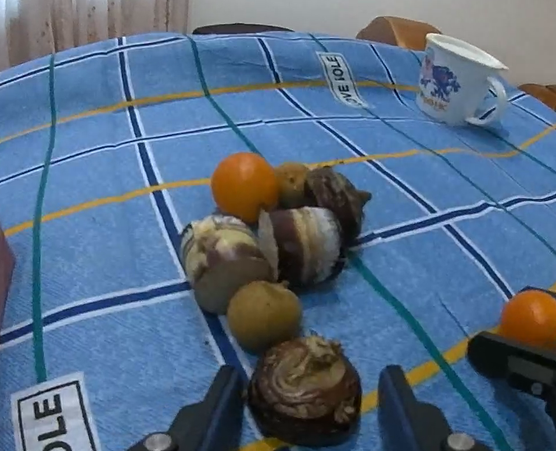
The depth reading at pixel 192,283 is 0.13 m.
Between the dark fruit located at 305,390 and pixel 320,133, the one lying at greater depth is pixel 320,133.
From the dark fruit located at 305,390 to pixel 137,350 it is 0.07 m.
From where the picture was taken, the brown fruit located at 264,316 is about 0.12 m away.
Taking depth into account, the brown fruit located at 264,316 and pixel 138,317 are 0.06 m apart.
